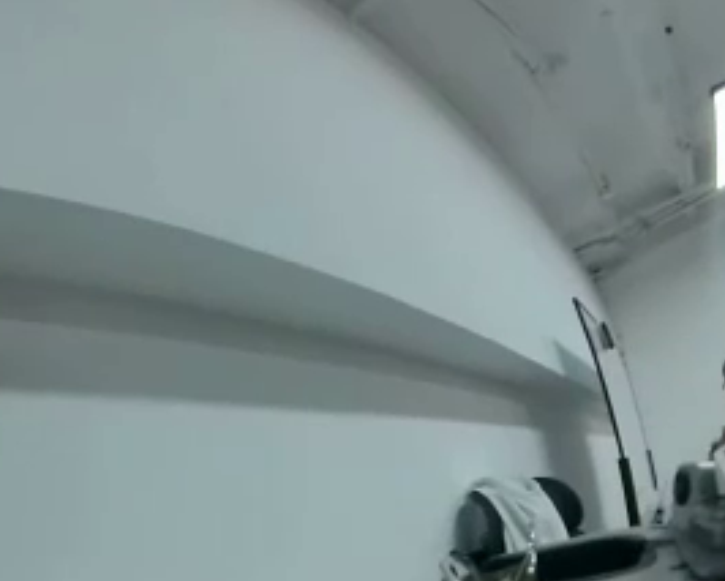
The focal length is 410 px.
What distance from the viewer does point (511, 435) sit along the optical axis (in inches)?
53.70

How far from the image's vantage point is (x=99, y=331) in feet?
1.521

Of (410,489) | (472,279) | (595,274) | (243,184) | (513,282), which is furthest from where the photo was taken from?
(595,274)

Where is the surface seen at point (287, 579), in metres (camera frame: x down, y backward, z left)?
(0.408, -0.486, 0.086)

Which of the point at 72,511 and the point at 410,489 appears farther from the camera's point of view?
the point at 410,489

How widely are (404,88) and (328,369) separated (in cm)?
141.8

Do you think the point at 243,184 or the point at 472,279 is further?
the point at 472,279

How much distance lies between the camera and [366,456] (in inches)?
29.25

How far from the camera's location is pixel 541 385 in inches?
64.16

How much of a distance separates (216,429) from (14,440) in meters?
0.274

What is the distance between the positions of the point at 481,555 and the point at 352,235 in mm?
718

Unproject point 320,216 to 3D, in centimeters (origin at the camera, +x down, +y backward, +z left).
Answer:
(-11.8, -68.4, 6.4)

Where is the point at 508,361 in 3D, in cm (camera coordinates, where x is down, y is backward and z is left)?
(19.0, -124.0, -43.1)

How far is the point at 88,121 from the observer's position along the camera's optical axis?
42.6 centimetres

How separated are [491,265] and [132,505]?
1.218 m

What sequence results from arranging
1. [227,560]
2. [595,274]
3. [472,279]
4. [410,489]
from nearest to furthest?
[227,560] → [410,489] → [472,279] → [595,274]

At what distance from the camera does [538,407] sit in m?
1.732

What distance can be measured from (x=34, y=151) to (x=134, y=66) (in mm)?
272

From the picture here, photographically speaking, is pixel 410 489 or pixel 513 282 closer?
pixel 410 489

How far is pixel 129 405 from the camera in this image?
44.4cm

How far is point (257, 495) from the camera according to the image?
52.2cm

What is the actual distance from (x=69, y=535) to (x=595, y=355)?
1680 mm

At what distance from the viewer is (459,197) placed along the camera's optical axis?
1443 millimetres
